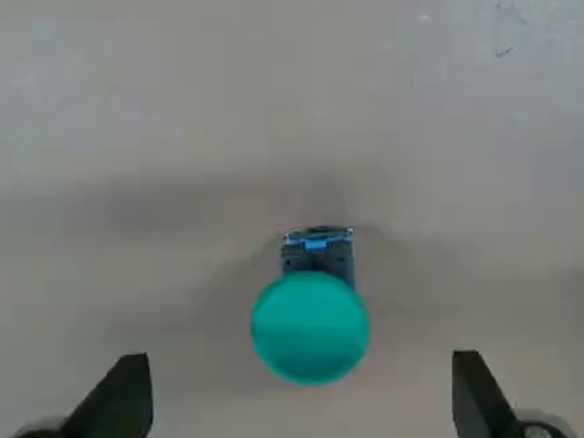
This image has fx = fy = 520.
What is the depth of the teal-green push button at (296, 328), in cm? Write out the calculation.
Physical size ≈ 3.8 cm
Endpoints: (252, 328), (368, 328)
Apparent size = 368 - 252 = 116 px
Depth = focal length × physical size / apparent size = 520 × 3.8 / 116 = 17.0 cm
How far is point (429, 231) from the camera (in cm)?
23.7
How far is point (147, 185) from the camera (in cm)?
24.2
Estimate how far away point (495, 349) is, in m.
0.24
